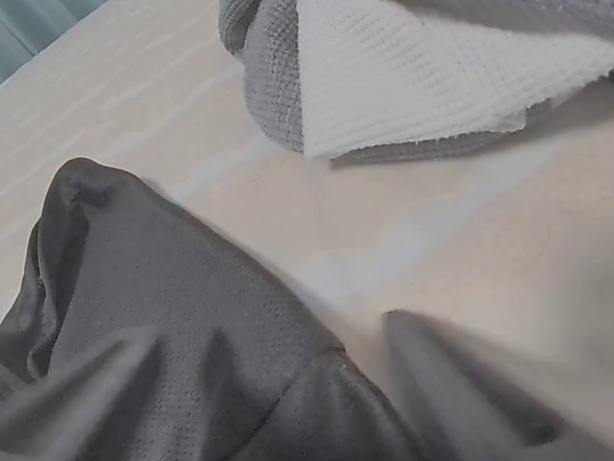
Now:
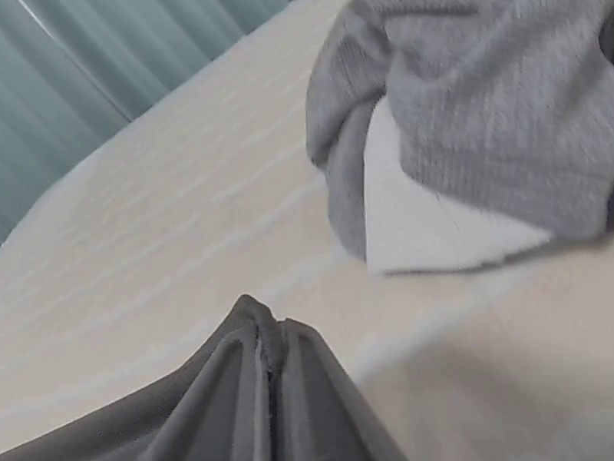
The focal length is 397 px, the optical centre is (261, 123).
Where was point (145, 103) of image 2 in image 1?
[53, 36]
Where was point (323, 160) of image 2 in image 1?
[240, 39]
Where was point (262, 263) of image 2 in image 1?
[156, 172]
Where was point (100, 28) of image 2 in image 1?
out of view
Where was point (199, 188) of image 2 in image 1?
[93, 101]
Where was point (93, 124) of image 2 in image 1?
out of view
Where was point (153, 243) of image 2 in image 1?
[35, 167]
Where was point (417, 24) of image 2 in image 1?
out of view
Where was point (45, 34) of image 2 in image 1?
out of view
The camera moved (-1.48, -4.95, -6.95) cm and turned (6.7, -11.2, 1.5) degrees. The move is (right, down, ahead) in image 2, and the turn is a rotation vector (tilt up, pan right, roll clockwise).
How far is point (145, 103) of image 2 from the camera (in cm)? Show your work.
In image 1: (53, 36)
Lens distortion: too large to triangulate
Depth by eye ≈ 149.0 cm
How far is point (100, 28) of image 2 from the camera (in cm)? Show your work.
In image 1: out of view, so can't triangulate
Depth by eye ≈ 137.3 cm
